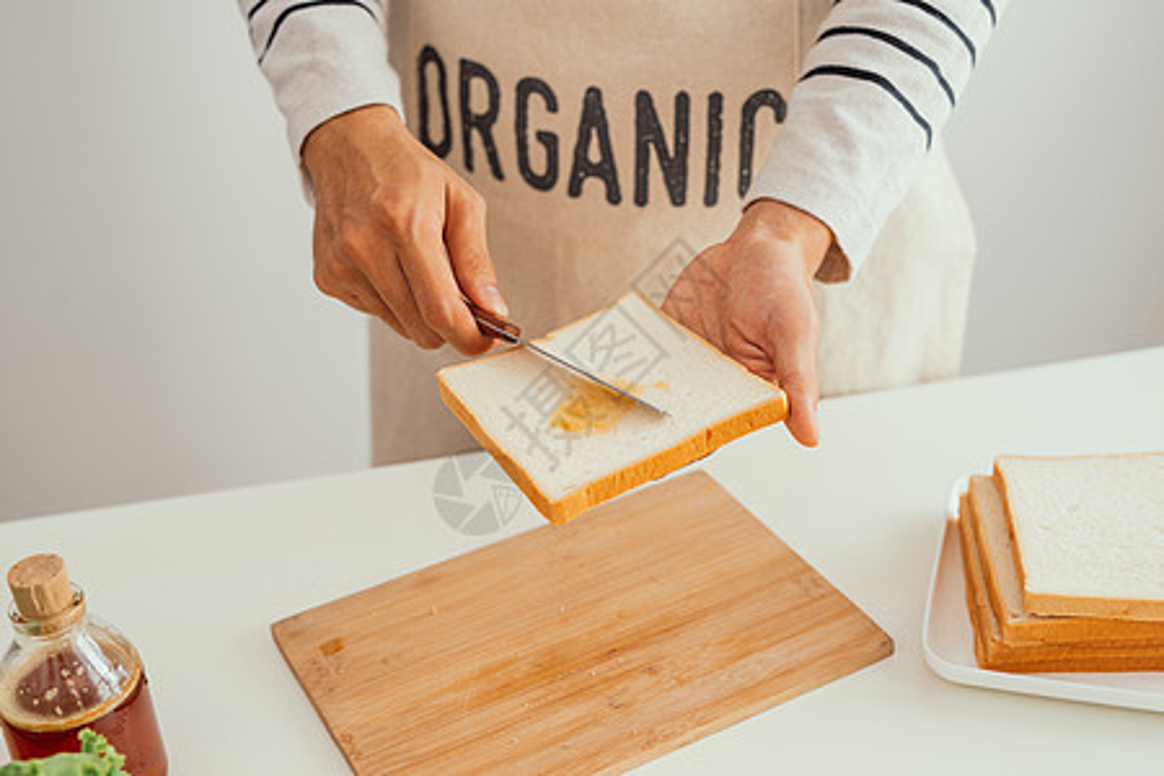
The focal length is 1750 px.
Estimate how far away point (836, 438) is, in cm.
80.2
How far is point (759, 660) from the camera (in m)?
0.663
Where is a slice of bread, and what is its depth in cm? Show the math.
Pixel: (598, 422)
Edge pixels: (464, 422), (774, 386)
Span in the image = √((774 - 464)² + (422 - 386)²) = 312 px
Physical span ≈ 12.5 cm
Distance from the camera = focal length × physical span / span in the image = 1750 × 12.5 / 312 = 70.1 cm
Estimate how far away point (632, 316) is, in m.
0.761
